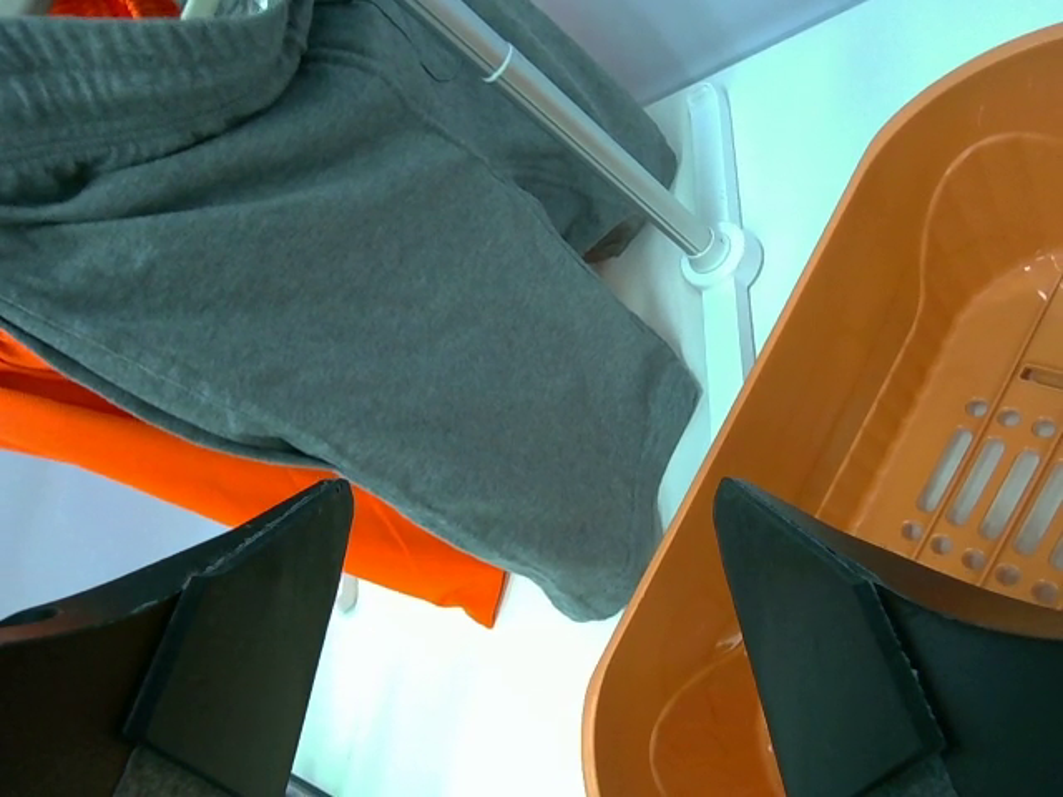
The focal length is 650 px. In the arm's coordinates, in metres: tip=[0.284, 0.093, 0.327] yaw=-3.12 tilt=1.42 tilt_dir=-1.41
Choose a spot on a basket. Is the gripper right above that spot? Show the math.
Basket: at (864, 415)
Spot straight below the gripper: (908, 638)
Error right in the image ≈ 0.019 m, ignoring height (the point only appears left of the landing spot because of the viewpoint)
Error up in the image ≈ 0.108 m
Image right, in the arm's axes = (cos(yaw), sin(yaw)) = (cos(-3.12), sin(-3.12)) = (-1.000, -0.022)
Image up, in the arm's axes = (-sin(yaw), cos(yaw)) = (0.022, -1.000)
Move = error right · image right + error up · image up = 0.019 · (-1.000, -0.022) + 0.108 · (0.022, -1.000) = (-0.017, -0.108) m
Target = tip + move = (0.284, 0.093) + (-0.017, -0.108) = (0.267, -0.015) m
Distance to move = √((-0.017)² + (-0.108)²) = 0.109 m
Lined up (within 0.02 m)? 0.109 ≥ 0.02, so no
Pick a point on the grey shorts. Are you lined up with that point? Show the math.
Grey shorts: at (366, 316)
Spot straight below the gripper: (908, 638)
Error right in the image ≈ -0.159 m
Error up in the image ≈ 0.150 m
Image right, in the arm's axes = (cos(yaw), sin(yaw)) = (cos(-3.12), sin(-3.12)) = (-1.000, -0.022)
Image up, in the arm's axes = (-sin(yaw), cos(yaw)) = (0.022, -1.000)
Move = error right · image right + error up · image up = -0.159 · (-1.000, -0.022) + 0.150 · (0.022, -1.000) = (0.162, -0.147) m
Target = tip + move = (0.284, 0.093) + (0.162, -0.147) = (0.446, -0.054) m
Distance to move = √(0.162² + (-0.147)²) = 0.219 m
Lined up (within 0.02 m)? 0.219 ≥ 0.02, so no
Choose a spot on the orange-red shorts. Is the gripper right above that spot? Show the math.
Orange-red shorts: at (200, 482)
Spot straight below the gripper: (908, 638)
Error right in the image ≈ -0.325 m
Error up in the image ≈ 0.100 m
Image right, in the arm's axes = (cos(yaw), sin(yaw)) = (cos(-3.12), sin(-3.12)) = (-1.000, -0.022)
Image up, in the arm's axes = (-sin(yaw), cos(yaw)) = (0.022, -1.000)
Move = error right · image right + error up · image up = -0.325 · (-1.000, -0.022) + 0.100 · (0.022, -1.000) = (0.327, -0.093) m
Target = tip + move = (0.284, 0.093) + (0.327, -0.093) = (0.611, 0.000) m
Distance to move = √(0.327² + (-0.093)²) = 0.340 m
Lined up (within 0.02 m)? 0.340 ≥ 0.02, so no
